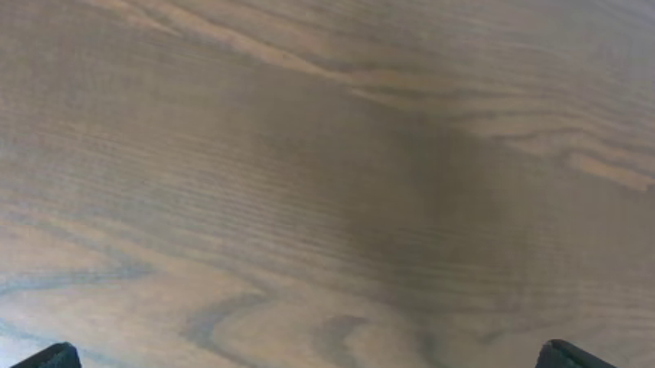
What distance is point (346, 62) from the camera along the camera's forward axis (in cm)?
40.6

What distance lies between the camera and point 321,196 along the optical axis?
1.196 feet

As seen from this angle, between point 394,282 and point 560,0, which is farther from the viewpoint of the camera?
point 560,0

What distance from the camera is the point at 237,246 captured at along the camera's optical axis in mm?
333

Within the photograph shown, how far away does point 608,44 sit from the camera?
0.520 meters

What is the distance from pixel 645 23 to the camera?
549mm

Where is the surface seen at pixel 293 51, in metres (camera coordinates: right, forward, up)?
(-0.029, 0.392, 0.110)

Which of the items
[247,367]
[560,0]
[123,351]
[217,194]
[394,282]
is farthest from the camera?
[560,0]

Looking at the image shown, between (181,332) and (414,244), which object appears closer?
(181,332)

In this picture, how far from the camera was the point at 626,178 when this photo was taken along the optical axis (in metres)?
0.476

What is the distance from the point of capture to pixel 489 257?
1.311 feet

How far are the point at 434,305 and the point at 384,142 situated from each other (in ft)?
0.454

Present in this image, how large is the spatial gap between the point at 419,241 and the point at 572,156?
0.629 ft

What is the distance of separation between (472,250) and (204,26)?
0.934 feet

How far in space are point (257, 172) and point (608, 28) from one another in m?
0.426

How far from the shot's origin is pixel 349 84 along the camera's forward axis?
401mm

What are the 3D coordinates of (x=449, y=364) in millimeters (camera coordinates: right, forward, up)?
(94, 362, -140)

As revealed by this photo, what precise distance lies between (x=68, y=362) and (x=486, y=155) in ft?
1.296

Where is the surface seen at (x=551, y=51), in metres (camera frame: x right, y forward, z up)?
(0.225, 0.490, 0.133)

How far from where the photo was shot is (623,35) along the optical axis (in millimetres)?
532

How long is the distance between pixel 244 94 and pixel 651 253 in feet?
1.346

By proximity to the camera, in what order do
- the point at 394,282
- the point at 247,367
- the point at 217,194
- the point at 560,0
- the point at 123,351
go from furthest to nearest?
the point at 560,0, the point at 394,282, the point at 217,194, the point at 247,367, the point at 123,351

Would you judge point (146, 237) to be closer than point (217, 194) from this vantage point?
Yes
